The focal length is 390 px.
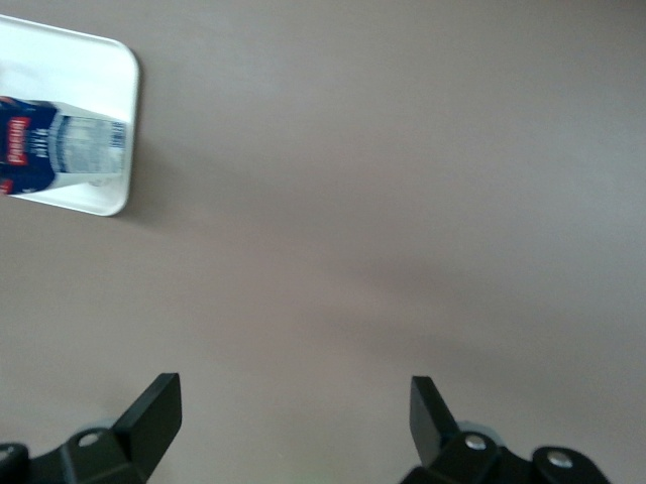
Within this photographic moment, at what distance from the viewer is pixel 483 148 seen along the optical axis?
19.08 inches

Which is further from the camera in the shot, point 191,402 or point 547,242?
point 191,402

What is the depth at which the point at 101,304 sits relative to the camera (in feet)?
1.85

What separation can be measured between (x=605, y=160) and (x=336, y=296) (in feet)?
1.25

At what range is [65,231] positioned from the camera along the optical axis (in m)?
0.54

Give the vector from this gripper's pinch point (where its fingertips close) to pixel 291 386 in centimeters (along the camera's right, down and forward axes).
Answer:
(-4.0, 15.3, 41.4)

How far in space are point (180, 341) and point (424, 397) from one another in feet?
1.69

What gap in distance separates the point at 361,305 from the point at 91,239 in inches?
15.27

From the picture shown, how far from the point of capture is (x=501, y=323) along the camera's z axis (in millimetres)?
536

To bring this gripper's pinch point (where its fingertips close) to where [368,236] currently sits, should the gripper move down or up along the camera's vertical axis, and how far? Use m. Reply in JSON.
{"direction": "up", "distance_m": 0.069}

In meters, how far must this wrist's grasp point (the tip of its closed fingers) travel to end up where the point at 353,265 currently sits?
0.37

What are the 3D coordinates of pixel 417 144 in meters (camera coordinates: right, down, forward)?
(0.115, -0.124, 0.488)

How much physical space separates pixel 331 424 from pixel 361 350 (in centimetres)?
13.2

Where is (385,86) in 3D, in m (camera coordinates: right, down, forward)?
(0.072, -0.192, 0.474)

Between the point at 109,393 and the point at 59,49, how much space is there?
1.604 feet

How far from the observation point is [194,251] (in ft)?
1.76

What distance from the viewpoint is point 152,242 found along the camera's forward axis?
1.762 feet

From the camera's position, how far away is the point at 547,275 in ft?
1.70

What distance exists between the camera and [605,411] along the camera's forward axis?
1.832 feet

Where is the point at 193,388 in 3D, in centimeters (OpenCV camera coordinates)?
(-20.0, 22.0, 58.7)

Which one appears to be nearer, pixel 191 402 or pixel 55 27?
pixel 55 27

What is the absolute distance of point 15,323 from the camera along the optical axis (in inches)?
22.77

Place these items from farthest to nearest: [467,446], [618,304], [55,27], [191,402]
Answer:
[191,402] → [618,304] → [55,27] → [467,446]

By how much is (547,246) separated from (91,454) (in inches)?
21.29

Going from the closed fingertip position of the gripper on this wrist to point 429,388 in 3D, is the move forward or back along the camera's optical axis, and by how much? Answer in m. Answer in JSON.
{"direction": "back", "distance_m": 0.030}

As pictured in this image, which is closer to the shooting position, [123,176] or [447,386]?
[123,176]

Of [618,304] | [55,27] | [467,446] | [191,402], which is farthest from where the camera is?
[191,402]
